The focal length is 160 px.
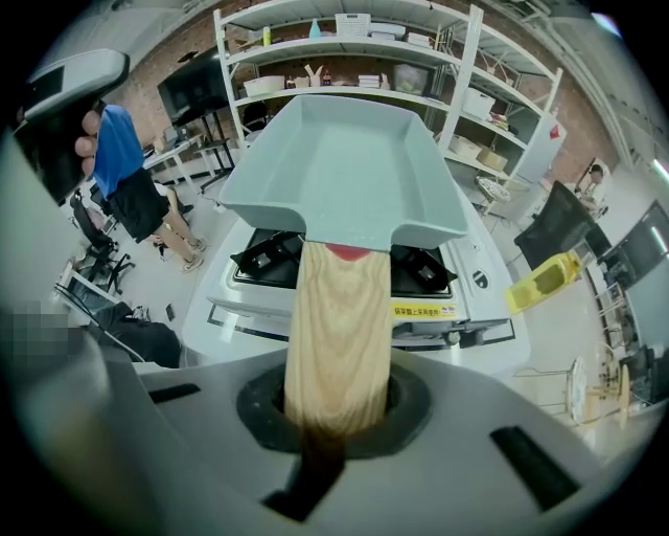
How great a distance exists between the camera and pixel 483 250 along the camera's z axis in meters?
0.16

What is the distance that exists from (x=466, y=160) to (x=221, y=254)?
2.06 metres

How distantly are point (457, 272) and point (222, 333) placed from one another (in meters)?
0.31

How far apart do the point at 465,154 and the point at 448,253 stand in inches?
74.39

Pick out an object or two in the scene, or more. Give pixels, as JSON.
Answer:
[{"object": "light wooden handle", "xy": [337, 315]}]

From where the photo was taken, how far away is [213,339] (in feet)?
0.60

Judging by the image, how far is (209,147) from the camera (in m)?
1.42

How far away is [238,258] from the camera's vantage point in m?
0.15

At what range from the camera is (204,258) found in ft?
4.10

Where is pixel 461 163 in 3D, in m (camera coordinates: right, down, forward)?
(1.713, -1.400, 1.644)

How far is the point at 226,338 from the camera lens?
18.5 cm

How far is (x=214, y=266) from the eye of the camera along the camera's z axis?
0.25 meters

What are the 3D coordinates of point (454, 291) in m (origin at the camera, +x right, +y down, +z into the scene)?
(0.117, 0.027, 0.138)

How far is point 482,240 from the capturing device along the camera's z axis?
0.977ft

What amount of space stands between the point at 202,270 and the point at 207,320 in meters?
1.44
